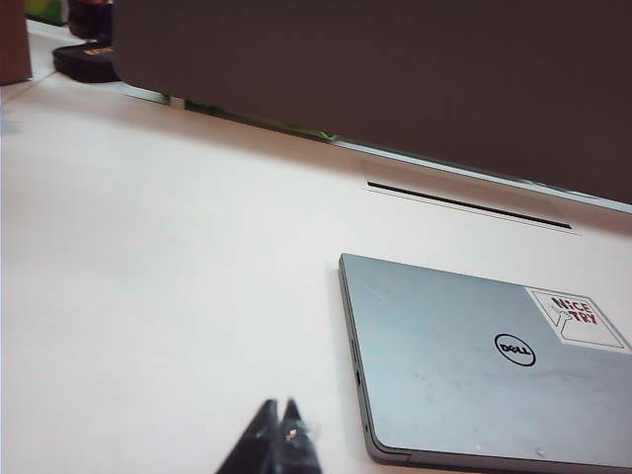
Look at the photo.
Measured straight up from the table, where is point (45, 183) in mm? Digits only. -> 0
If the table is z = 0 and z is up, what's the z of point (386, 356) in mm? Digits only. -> 20
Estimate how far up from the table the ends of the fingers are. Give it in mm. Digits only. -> 205
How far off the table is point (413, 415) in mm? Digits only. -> 21
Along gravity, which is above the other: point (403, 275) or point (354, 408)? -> point (403, 275)
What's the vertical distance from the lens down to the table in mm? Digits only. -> 289
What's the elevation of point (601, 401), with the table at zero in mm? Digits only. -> 20
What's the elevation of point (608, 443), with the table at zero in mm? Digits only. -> 20
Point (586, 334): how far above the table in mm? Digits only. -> 21
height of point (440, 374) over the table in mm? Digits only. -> 20
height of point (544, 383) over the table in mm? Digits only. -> 20
